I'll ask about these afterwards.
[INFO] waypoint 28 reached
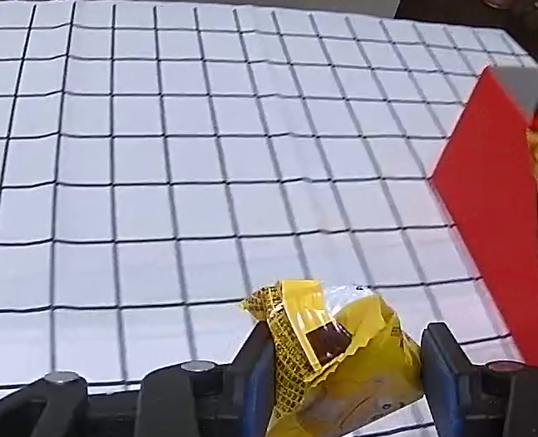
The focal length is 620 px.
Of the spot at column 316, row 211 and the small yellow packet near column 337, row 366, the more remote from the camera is the spot at column 316, row 211.
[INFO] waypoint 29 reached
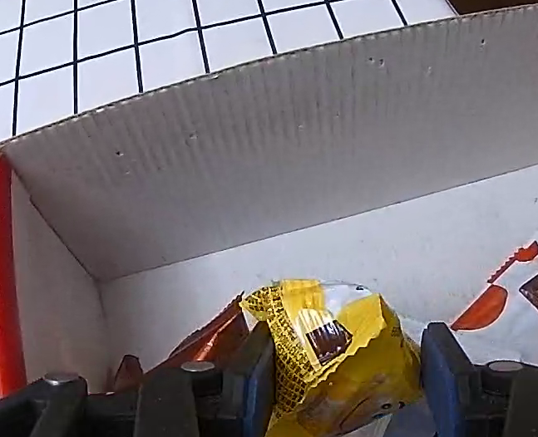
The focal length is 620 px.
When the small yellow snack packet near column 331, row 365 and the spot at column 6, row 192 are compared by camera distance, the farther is the spot at column 6, row 192.
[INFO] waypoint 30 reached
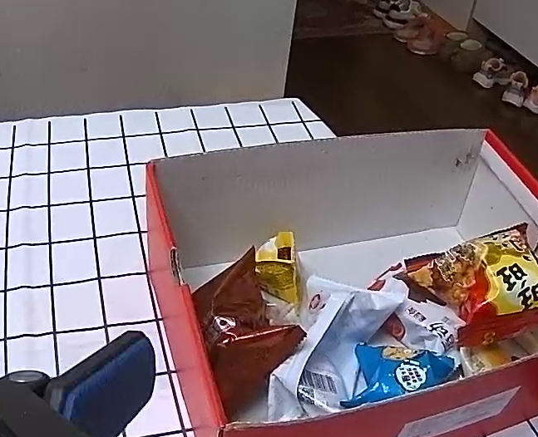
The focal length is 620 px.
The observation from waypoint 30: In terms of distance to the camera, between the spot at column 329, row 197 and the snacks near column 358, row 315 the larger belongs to the spot at column 329, row 197.
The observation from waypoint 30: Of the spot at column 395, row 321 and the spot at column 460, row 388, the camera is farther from the spot at column 395, row 321.
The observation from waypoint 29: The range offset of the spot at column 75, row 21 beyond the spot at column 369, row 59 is 6.5 inches.
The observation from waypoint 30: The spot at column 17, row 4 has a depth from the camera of 44.6 inches.
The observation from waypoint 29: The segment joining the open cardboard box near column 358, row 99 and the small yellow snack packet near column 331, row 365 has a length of 4.5 inches.
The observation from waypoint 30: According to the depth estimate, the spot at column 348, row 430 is 11.6 inches from the camera.
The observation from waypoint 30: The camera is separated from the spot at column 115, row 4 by 47.8 inches.
